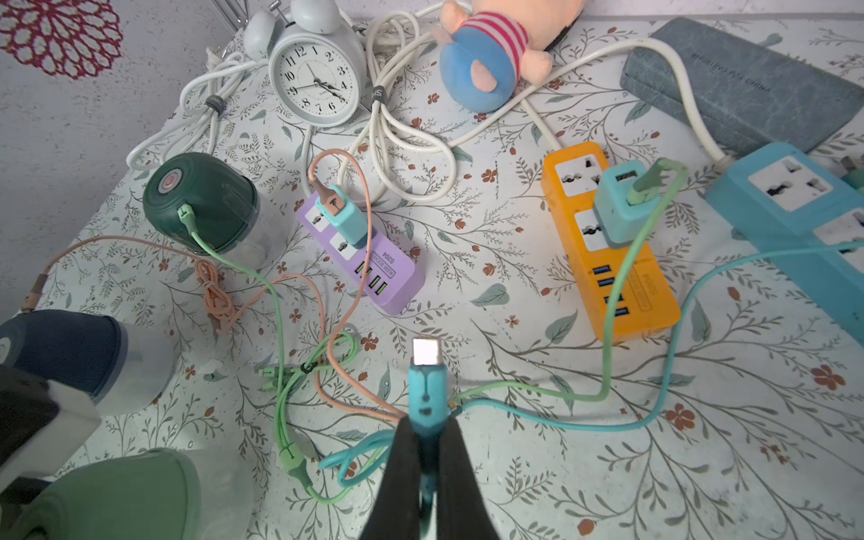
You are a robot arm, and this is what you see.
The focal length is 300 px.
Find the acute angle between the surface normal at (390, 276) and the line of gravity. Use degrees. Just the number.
3

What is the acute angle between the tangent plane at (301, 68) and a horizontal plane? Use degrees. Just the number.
83

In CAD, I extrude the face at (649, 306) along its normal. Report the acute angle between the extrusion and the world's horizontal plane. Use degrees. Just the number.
88

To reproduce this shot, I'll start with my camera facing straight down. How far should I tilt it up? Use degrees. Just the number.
27

